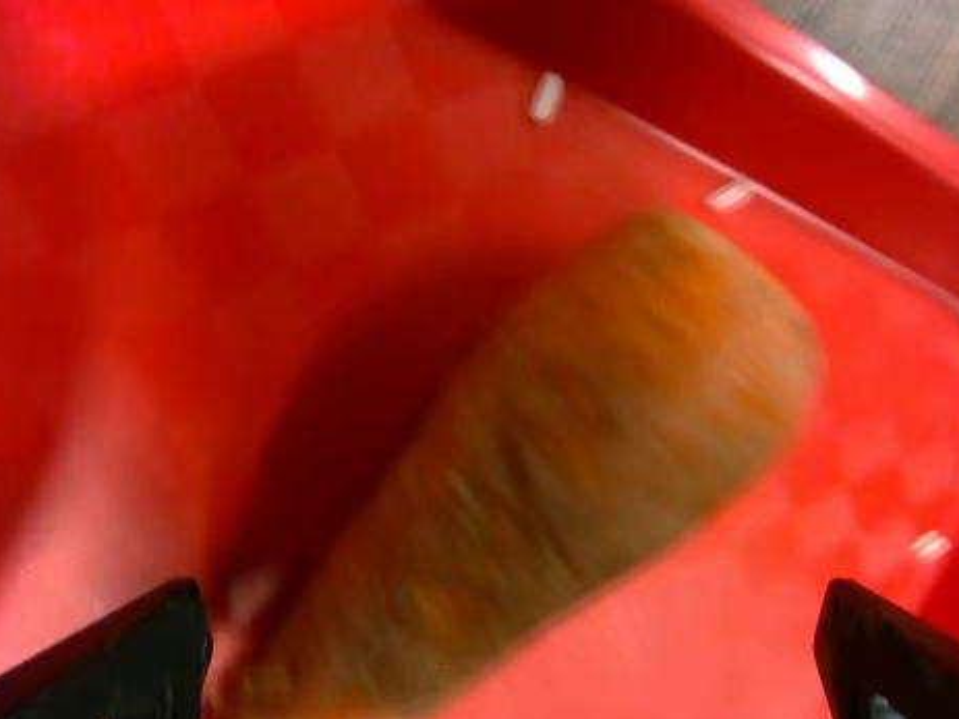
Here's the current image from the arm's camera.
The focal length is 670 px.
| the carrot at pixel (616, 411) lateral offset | 0.011 m to the right |
